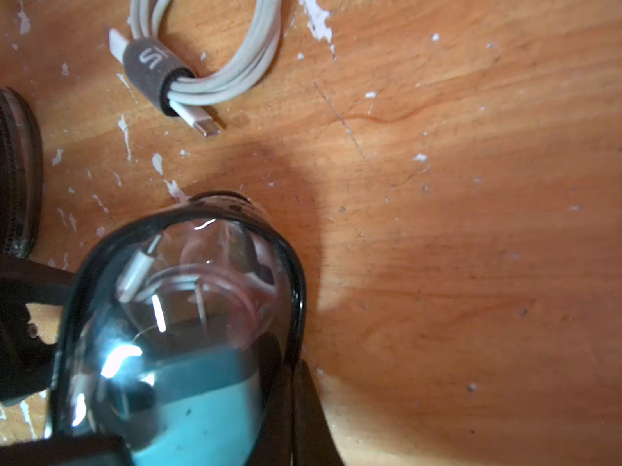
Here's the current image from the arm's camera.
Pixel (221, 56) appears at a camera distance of 108 millimetres.
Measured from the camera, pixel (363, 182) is 97 millimetres away.
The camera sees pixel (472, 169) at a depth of 88 millimetres.
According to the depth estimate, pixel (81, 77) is 130 millimetres from the camera.
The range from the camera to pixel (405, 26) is 90 millimetres.
